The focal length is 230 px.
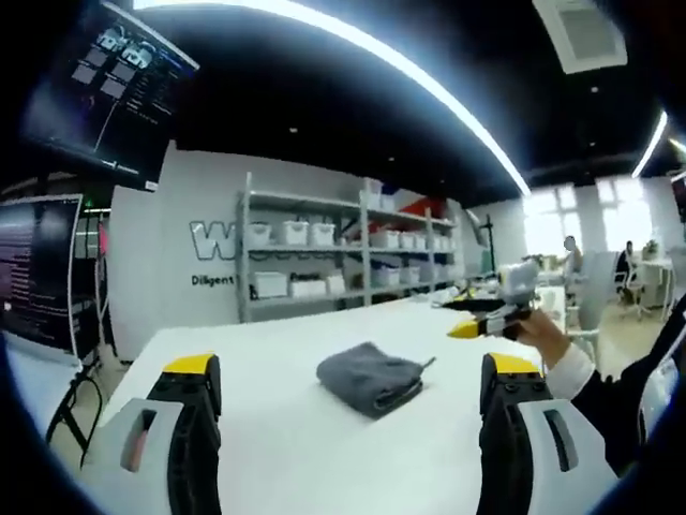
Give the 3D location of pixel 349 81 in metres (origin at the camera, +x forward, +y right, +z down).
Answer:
(1.824, 0.031, -1.796)

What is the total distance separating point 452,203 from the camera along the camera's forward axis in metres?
5.318

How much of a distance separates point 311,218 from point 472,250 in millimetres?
4434

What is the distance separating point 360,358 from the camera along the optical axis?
0.463m

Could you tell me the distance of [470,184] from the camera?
176.52 inches

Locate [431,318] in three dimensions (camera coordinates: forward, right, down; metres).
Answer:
(1.021, 0.407, 0.294)

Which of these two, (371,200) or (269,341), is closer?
(269,341)

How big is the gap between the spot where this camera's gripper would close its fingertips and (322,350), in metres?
0.624

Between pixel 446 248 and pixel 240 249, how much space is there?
369.1cm

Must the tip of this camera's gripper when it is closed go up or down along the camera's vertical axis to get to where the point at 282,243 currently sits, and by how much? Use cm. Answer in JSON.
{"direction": "up", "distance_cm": 19.8}

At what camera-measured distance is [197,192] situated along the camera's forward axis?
2.254m

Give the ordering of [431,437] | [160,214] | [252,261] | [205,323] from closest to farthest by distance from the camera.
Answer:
1. [431,437]
2. [160,214]
3. [205,323]
4. [252,261]

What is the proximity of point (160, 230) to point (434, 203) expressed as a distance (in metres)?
5.312

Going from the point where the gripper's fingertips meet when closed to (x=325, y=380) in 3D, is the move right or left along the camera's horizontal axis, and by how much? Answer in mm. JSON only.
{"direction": "left", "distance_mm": 42}

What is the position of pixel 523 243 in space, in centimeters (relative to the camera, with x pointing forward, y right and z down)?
(450.2, 447.6, -35.6)

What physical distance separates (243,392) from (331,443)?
25.0 centimetres

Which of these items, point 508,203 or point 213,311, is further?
point 508,203

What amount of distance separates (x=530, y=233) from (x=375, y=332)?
5769 mm

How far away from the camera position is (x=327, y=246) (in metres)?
2.568

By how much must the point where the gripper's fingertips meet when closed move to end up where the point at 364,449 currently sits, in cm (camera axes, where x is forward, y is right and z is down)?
(11.6, 2.8, 22.4)

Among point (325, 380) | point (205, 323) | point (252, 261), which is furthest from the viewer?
point (252, 261)

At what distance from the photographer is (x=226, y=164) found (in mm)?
2485

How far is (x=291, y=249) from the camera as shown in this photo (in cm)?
229.0

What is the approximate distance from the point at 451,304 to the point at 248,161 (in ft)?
9.965

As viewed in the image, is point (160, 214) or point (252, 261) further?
point (252, 261)

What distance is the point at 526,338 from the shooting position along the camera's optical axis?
0.981 feet

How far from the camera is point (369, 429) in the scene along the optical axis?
0.287 m
